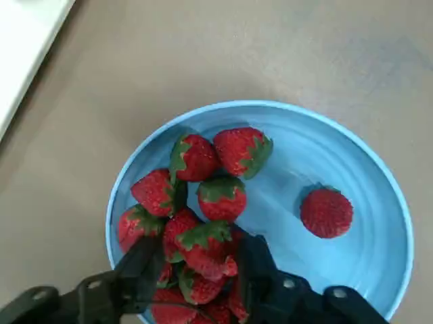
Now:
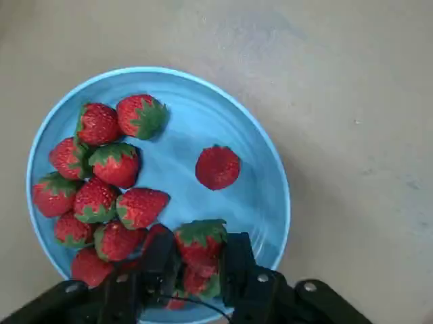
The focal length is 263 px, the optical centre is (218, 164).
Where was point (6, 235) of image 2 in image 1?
[68, 260]
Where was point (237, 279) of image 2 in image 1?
on the gripper
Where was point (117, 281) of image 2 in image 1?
on the gripper
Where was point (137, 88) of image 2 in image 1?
[240, 120]
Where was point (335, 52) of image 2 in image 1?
out of view
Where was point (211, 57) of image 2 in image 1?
[324, 88]
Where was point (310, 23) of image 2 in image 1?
out of view
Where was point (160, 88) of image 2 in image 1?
[267, 121]
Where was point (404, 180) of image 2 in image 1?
out of view
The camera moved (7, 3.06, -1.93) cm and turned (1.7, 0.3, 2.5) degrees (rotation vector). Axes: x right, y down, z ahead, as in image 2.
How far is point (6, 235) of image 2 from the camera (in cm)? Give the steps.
In image 1: (68, 260)
Lens distortion: small
Without the rotation = (68, 260) rotated by (-1.7, -0.3, -2.5) degrees = (69, 276)
Disparity in x = 69 - 6 = 63 px
Pixels from centre = 69 - 218 = -149 px
Depth = (focal length * move right - pixels from centre * move ahead) / disparity = (263 * 7 - (-149) * (-1.93)) / 63 = (1841 - 287.57) / 63 = 1553.43 / 63 = 24.7 cm
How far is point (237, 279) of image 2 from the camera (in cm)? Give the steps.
In image 1: it moves with the camera, so can't triangulate
Estimated depth ~ 10.9 cm
